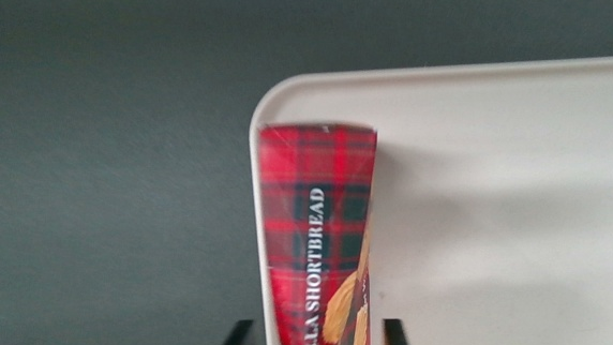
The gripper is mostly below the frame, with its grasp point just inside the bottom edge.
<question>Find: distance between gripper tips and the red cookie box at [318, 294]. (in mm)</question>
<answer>approximately 35 millimeters</answer>
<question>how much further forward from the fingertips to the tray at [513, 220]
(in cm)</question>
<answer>approximately 8.8 centimeters</answer>
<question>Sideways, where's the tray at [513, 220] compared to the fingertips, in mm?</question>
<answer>right by 112 millimeters</answer>
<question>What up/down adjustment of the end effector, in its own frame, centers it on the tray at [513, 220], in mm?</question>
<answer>up by 28 millimeters</answer>
